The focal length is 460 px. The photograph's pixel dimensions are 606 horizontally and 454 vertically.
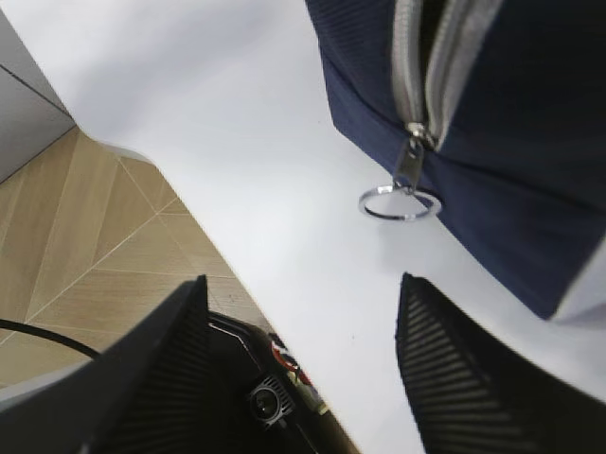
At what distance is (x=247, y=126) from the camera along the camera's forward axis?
10.92 inches

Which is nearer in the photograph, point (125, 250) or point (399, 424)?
point (399, 424)

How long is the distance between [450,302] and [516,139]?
0.048 metres

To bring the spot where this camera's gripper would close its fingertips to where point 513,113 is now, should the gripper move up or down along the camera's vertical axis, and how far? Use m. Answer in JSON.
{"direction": "up", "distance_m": 0.049}

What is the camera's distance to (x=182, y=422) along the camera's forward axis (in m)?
0.097

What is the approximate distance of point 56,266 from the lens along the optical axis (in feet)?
4.062

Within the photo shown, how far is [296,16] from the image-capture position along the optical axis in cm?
29.6

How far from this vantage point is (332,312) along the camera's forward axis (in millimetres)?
228

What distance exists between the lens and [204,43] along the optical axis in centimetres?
30.7

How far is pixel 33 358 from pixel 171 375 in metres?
1.274

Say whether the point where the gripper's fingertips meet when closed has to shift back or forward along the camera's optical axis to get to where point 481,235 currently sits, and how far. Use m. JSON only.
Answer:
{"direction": "forward", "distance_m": 0.058}

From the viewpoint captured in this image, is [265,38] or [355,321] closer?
[355,321]

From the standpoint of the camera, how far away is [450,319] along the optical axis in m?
0.093

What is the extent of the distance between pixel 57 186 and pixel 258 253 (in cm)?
128.7

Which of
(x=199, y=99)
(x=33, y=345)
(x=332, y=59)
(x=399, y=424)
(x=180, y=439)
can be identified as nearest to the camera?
(x=180, y=439)

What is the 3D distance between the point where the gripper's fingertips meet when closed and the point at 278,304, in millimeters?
118

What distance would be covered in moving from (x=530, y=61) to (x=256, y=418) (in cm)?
81.5

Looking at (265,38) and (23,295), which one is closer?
(265,38)

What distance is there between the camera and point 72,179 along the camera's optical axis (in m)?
1.332

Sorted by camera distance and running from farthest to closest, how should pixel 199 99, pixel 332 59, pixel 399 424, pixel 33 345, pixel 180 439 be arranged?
pixel 33 345
pixel 199 99
pixel 399 424
pixel 332 59
pixel 180 439

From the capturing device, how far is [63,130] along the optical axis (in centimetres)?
140.7

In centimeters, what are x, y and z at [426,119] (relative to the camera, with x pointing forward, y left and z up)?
(14.0, -3.6, 2.7)

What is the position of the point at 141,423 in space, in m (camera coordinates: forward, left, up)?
(0.074, 0.026, -0.034)

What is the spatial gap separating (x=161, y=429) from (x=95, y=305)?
1208mm

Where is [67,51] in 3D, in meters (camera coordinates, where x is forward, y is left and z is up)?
(0.338, 0.171, 0.114)

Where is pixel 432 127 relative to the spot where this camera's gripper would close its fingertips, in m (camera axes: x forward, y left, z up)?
(0.019, -0.039, 0.050)

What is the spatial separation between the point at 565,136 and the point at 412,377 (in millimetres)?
66
